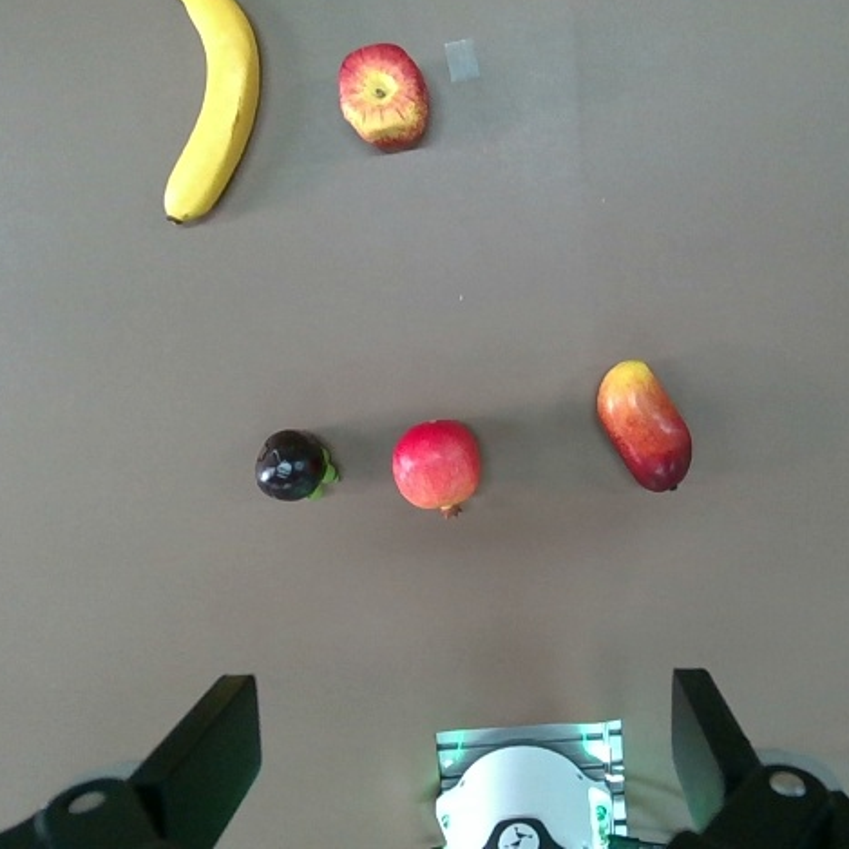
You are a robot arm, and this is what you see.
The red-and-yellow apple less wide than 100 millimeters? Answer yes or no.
Yes
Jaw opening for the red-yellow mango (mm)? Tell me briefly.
The red-yellow mango is approximately 64 millimeters in width.
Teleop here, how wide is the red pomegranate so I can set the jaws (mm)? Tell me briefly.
A grasp on the red pomegranate requires a jaw opening of about 78 millimeters.
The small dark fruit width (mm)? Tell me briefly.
For the small dark fruit, the width is 59 millimeters.
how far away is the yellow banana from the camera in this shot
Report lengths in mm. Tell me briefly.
The camera is separated from the yellow banana by 554 millimeters.
